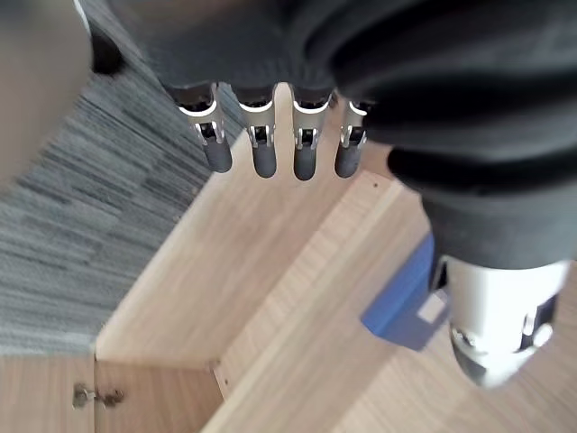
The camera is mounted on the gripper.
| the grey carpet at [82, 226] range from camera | 56.3cm |
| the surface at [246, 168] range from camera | 62.2cm |
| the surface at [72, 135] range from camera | 48.9cm |
